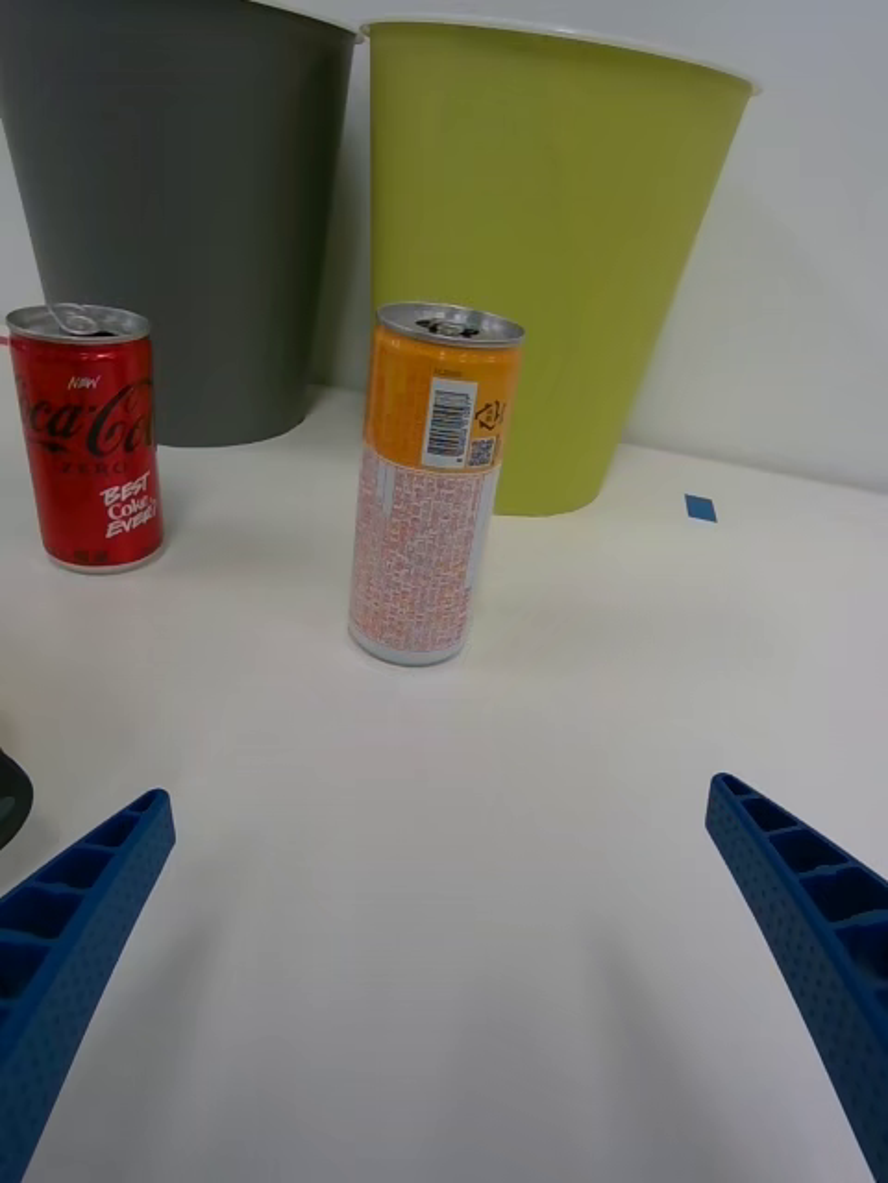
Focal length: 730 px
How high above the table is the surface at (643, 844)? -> 0.000m.
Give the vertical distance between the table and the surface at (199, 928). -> 0.000m.
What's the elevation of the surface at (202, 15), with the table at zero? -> 0.217m.
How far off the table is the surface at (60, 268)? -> 0.095m.
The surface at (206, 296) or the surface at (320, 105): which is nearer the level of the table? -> The surface at (206, 296).
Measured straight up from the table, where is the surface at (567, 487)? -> 0.018m.
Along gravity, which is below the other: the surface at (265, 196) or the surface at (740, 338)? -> The surface at (740, 338).
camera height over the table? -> 0.188m.
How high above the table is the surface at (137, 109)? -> 0.177m.
